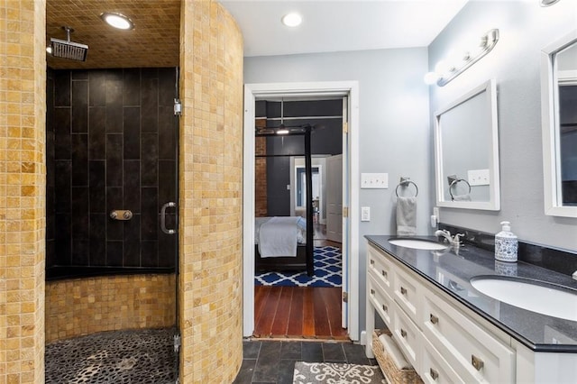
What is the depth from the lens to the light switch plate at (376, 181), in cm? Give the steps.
Edges: (360, 181), (388, 181)
Physical span across the view ≈ 23.0 cm
Span in pixels = 388 - 360 = 28 px
Focal length ≈ 240 px
Depth = focal length * physical span / span in pixels = 240 * 23.0 / 28 = 197.1 cm
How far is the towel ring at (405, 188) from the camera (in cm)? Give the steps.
Edges: (395, 189), (418, 189)
Physical span across the view ≈ 18.9 cm
Span in pixels = 418 - 395 = 23 px
Depth = focal length * physical span / span in pixels = 240 * 18.9 / 23 = 197.2 cm
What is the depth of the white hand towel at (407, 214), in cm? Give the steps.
Edges: (406, 196), (406, 235)
Physical span across the view ≈ 30.3 cm
Span in pixels = 235 - 196 = 39 px
Depth = focal length * physical span / span in pixels = 240 * 30.3 / 39 = 186.5 cm
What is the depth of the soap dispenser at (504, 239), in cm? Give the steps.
Edges: (505, 220), (505, 262)
Physical span across the view ≈ 19.9 cm
Span in pixels = 262 - 220 = 42 px
Depth = focal length * physical span / span in pixels = 240 * 19.9 / 42 = 113.7 cm
